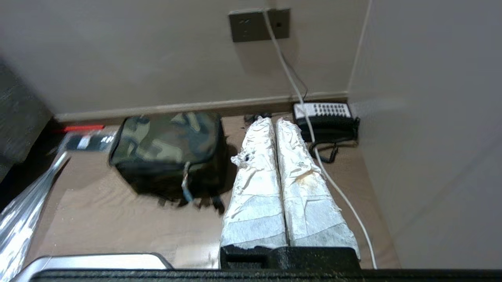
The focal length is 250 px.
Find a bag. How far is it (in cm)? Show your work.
Pixel: (170, 146)
Edges: (109, 155), (227, 163)
Apparent size = √((227 − 109)² + (163 − 155)²) = 118 px
True size ≈ 33.7 cm
Distance from the camera = focal length × true size ÷ apparent size = 250 × 33.7 ÷ 118 = 71.4 cm
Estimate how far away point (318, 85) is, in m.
0.913
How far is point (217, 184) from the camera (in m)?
0.781
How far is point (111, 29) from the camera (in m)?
0.730
